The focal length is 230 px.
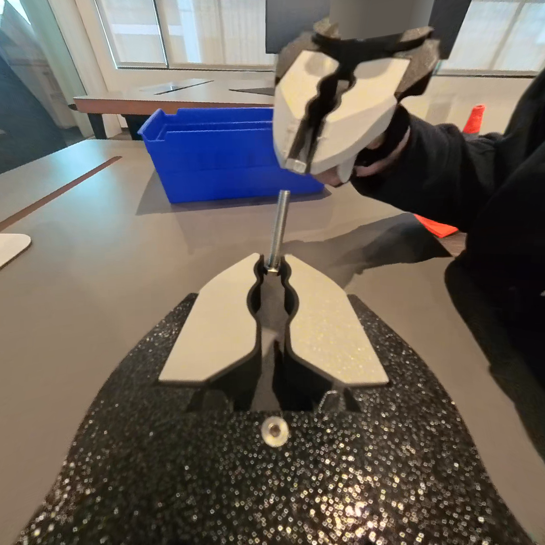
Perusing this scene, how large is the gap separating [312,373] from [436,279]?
250mm

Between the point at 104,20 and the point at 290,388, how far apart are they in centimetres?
474.2

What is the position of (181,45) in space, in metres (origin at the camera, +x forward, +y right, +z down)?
(3.029, -1.201, -3.003)

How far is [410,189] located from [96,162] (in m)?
0.63

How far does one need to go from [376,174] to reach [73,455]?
0.887ft

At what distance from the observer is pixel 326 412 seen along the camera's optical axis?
57mm

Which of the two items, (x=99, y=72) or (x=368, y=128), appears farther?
(x=99, y=72)

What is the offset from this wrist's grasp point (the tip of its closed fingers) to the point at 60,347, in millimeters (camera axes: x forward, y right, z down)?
(39, -170, 69)

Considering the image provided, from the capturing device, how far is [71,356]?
177mm

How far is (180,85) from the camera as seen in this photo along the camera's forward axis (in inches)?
40.50

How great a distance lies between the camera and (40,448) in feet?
0.44

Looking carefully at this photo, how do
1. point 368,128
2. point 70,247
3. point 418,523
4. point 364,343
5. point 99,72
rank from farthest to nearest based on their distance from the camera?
point 99,72 > point 70,247 > point 368,128 > point 364,343 > point 418,523

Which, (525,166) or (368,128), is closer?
(368,128)

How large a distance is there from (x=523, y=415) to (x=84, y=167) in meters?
0.74

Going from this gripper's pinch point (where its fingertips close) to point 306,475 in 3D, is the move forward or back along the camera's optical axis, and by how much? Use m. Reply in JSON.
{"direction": "back", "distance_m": 0.100}

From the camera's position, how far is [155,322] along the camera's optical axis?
0.664 ft

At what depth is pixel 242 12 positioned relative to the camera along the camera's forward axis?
2837mm

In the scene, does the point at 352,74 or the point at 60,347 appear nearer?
the point at 352,74

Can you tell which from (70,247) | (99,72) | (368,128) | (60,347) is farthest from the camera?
(99,72)

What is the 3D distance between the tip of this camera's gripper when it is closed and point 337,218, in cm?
23.8

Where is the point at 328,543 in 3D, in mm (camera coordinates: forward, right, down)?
(36, 9, 43)

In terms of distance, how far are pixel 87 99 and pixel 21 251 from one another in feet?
1.92

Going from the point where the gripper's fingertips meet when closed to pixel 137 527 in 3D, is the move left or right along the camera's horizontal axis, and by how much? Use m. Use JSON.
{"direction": "left", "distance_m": 0.023}

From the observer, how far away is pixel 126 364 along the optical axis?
6.7 cm

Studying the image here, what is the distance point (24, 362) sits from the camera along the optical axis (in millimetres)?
173

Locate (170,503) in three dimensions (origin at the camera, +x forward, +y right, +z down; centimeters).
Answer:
(4.0, -1.8, 4.1)

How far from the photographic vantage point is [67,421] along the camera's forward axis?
0.477ft
